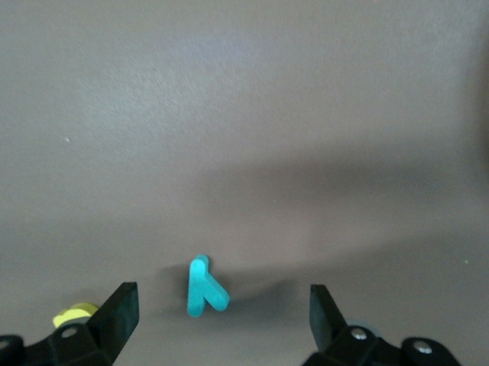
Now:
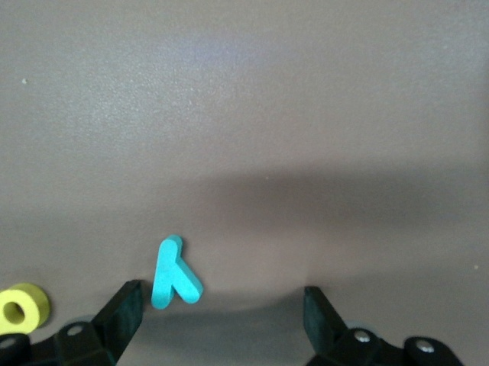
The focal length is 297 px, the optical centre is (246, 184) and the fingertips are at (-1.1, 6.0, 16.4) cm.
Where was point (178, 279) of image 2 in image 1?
[208, 291]
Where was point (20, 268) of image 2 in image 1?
[77, 288]
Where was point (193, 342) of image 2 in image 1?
[226, 342]
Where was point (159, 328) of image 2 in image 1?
[196, 333]
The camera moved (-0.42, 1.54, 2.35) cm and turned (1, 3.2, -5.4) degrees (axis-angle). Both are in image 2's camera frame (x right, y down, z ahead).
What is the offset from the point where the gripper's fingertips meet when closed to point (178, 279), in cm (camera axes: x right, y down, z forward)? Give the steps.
In image 1: (208, 291)
Lens distortion: small
Corrected for the turn = (208, 291) rotated by (-1, -3.2, 5.4) degrees = (180, 293)
Shift in y = 293 - 279 = 14 px
Pixels from centre = 293 - 184 = 109 px
Depth = (focal length × move down - pixels from centre × move ahead) / shift = (297 × 1.54 - 109 × 2.35) / 14 = (457.38 - 256.15) / 14 = 201.23 / 14 = 14.4 cm
Right of the camera = (x - centre x) × depth / focal length = (178 - 246) × 14.4 / 297 = -3.3 cm
Down from the camera = (y - centre y) × depth / focal length = (279 - 184) × 14.4 / 297 = 4.6 cm
From the fingertips = (right, down, depth) - fingertips = (-3.3, 4.6, 14.4) - (-1.1, 6.0, 16.4) = (-2.2, -1.4, -2.0) cm
Is that point where the fingertips would close? maybe
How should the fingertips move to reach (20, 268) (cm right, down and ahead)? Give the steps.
In image 1: (77, 288)
Lens distortion: small
Corrected for the turn = (77, 288) rotated by (-1, -3.2, 5.4) degrees = (43, 280)
Shift in x = 43 - 20 = 23 px
Pixels from centre = 43 - 246 = -203 px
Depth = (focal length × move right - pixels from centre × move ahead) / shift = (297 × (-0.42) - (-203) × 2.35) / 23 = (-124.74 - (-477.05)) / 23 = 352.31 / 23 = 15.3 cm
Right of the camera ≈ -11.8 cm
Down from the camera ≈ 4.4 cm
From the fingertips = (right, down, depth) - fingertips = (-11.8, 4.4, 15.3) - (-1.1, 6.0, 16.4) = (-10.7, -1.6, -1.1) cm
Is that point where the fingertips would close? no
